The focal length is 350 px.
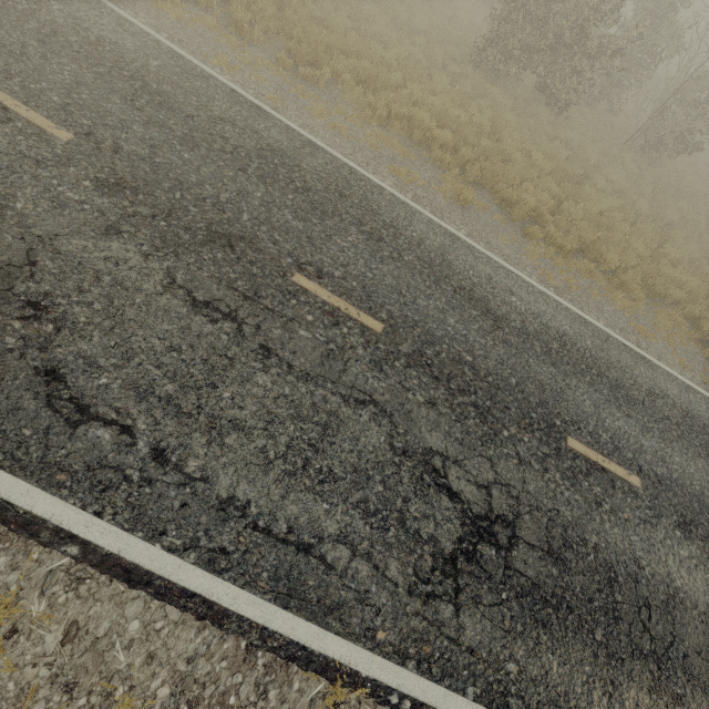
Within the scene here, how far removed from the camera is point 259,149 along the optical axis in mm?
6320

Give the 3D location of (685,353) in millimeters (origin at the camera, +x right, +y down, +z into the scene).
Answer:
(8680, -15, 9305)

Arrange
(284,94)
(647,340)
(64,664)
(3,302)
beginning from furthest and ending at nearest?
(647,340), (284,94), (3,302), (64,664)

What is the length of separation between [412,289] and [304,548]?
165 inches

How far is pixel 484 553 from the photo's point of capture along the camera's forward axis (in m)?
4.27

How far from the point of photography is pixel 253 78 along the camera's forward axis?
25.6 feet

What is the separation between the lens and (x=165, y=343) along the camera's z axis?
4000 millimetres

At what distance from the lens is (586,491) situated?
5.30m

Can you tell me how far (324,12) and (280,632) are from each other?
1430 cm

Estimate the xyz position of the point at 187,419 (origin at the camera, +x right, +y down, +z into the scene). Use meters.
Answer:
(-1.76, 0.68, 3.74)

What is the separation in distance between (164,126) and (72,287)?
11.0 ft

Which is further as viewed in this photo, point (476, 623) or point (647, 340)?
point (647, 340)

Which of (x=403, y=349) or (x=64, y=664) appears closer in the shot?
(x=64, y=664)

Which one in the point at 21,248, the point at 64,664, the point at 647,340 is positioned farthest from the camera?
the point at 647,340

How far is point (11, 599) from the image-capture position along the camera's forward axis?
9.10ft

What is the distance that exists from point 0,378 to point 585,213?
538 inches

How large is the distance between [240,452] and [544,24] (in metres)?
18.2

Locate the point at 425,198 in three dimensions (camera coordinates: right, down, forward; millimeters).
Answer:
(1635, -3561, 8109)

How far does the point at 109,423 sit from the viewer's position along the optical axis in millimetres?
3465

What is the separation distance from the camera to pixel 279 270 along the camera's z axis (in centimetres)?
509

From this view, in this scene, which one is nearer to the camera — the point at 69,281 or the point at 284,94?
the point at 69,281

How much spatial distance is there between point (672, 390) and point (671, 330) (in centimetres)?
290

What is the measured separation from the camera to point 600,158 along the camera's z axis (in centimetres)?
1388
